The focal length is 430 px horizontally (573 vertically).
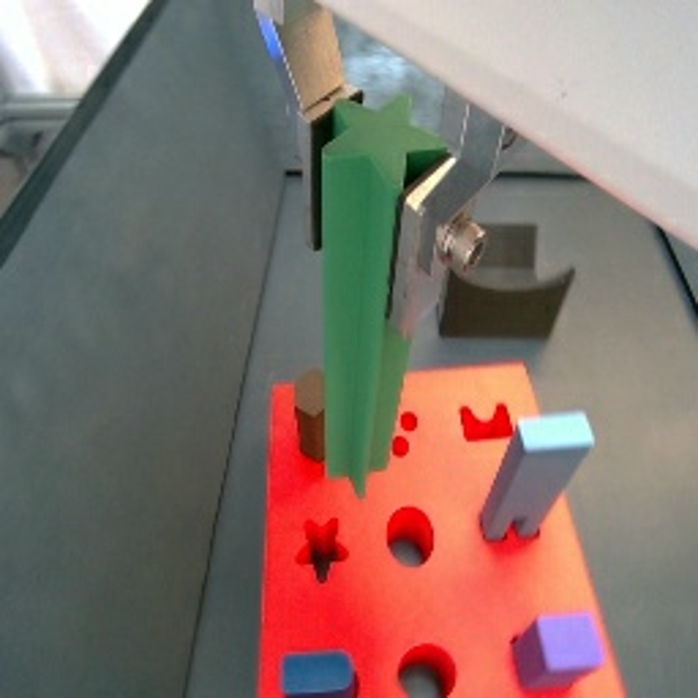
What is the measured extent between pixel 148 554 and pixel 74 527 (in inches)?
2.13

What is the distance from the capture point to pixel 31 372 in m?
0.299

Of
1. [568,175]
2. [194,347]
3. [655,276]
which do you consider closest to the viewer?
[194,347]

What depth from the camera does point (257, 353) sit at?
18.45 inches

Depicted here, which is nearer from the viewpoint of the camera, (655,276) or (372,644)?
(372,644)

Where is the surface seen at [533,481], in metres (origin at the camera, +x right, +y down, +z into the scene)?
(0.117, 0.059, 0.258)

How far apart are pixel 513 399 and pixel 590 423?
0.337 ft

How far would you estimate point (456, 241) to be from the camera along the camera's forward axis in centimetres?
10.7

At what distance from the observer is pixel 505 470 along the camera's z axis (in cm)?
26.5

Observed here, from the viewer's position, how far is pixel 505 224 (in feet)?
1.642

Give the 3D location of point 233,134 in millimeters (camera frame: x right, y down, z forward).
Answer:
(-139, -211, 549)

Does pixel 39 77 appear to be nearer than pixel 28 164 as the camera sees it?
No

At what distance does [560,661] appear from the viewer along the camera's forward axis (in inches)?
9.04

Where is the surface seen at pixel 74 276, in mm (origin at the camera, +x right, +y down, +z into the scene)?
(-215, -46, 343)

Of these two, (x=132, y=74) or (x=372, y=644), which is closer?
(x=372, y=644)

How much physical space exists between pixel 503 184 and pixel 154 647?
0.575 m

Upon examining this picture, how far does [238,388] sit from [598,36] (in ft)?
1.326

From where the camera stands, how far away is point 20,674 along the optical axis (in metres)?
0.248

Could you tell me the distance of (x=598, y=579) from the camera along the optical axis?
0.343 metres

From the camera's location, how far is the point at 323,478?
0.341 metres

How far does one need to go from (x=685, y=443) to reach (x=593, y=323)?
0.405 ft

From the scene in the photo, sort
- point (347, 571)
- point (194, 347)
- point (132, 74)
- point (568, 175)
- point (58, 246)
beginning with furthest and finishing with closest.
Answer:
point (568, 175)
point (132, 74)
point (194, 347)
point (58, 246)
point (347, 571)

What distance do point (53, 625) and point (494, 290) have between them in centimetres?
40.8
